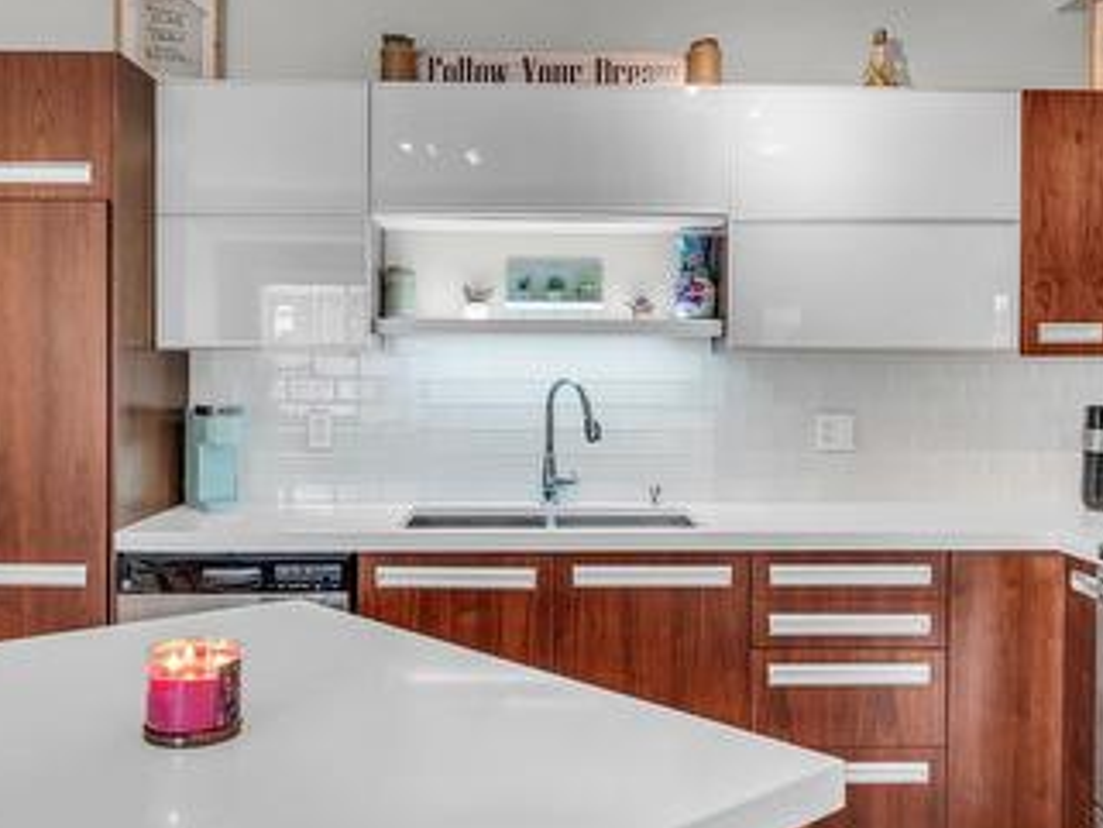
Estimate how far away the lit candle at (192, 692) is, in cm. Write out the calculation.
Edges: (192, 638), (192, 747)
Actual size: about 11.9 cm
Size in pixels = 747 - 638 = 109 px
Focal length: about 1100 px
Distance from the camera = focal length * actual size / size in pixels = 1100 * 11.9 / 109 = 120.1 cm
